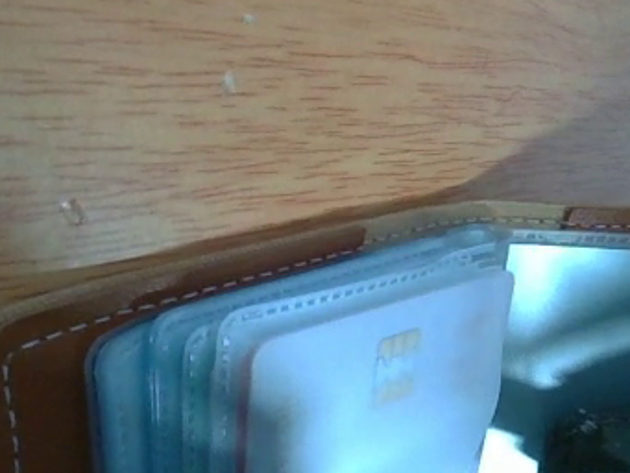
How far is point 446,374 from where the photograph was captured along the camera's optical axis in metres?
0.115

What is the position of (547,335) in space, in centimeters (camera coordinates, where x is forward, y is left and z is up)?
(13.1, -4.2, -1.8)

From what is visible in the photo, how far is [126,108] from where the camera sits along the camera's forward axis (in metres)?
0.077

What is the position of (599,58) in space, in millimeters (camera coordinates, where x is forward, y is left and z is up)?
(142, -54, 34)

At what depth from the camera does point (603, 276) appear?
127 mm

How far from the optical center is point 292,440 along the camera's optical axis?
9.5 cm

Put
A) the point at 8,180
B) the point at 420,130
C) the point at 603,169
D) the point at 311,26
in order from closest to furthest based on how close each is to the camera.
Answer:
the point at 8,180, the point at 311,26, the point at 420,130, the point at 603,169

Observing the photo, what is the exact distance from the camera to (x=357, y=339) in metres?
0.098

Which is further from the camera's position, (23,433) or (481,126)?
(481,126)

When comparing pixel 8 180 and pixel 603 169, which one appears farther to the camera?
pixel 603 169

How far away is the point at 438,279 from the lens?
0.109m

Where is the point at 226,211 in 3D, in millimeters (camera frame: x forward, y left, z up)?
(91, 11, 3)

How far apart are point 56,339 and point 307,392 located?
0.114 feet

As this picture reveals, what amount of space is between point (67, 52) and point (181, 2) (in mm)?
14

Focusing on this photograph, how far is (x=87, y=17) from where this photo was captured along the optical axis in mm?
71

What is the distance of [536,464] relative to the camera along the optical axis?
139 mm

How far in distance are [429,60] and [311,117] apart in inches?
0.93

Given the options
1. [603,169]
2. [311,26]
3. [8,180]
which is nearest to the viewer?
[8,180]

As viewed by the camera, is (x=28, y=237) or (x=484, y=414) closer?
(x=28, y=237)

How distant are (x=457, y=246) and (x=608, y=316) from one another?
0.119ft

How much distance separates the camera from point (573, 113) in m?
0.143

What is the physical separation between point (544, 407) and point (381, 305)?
5.4 cm
